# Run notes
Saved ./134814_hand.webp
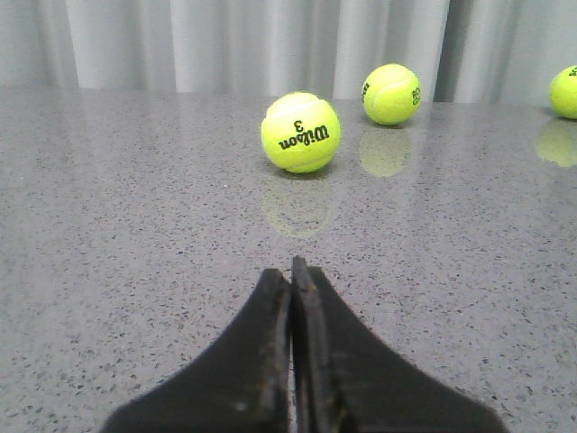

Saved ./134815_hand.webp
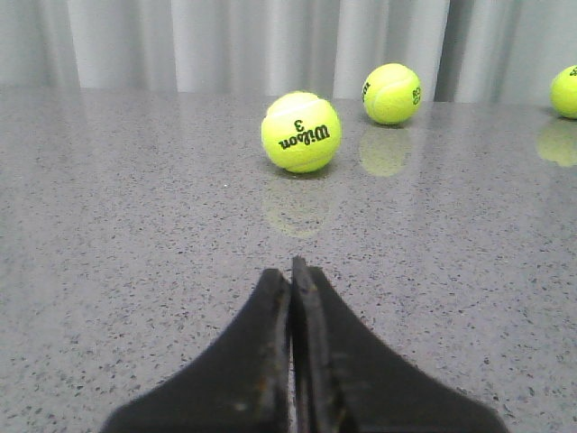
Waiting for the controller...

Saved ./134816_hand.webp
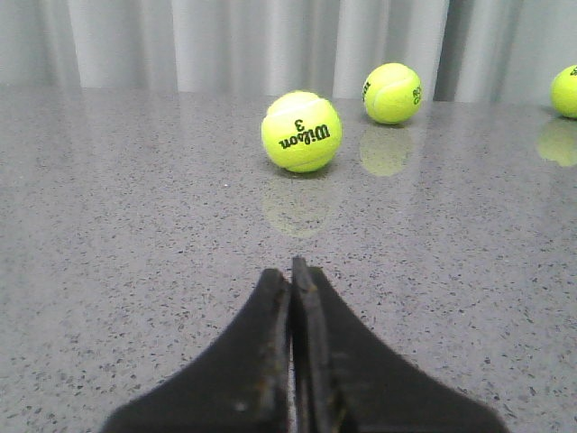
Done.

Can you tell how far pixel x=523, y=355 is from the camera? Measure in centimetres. 19.9
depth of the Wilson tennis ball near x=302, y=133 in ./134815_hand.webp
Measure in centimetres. 34.6
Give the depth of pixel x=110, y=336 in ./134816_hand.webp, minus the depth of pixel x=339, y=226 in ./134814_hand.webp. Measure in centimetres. -9.7
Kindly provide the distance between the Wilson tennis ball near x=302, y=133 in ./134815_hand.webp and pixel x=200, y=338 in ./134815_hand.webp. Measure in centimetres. 19.0
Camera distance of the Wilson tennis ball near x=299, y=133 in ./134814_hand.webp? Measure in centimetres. 34.6
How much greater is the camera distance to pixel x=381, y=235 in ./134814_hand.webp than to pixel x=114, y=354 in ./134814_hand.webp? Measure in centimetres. 9.5
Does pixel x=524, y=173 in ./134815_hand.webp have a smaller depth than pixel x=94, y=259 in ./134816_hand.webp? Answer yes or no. no
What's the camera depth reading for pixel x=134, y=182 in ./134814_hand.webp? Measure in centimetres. 35.7
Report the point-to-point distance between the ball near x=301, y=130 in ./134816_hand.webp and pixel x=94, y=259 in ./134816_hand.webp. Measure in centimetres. 17.5
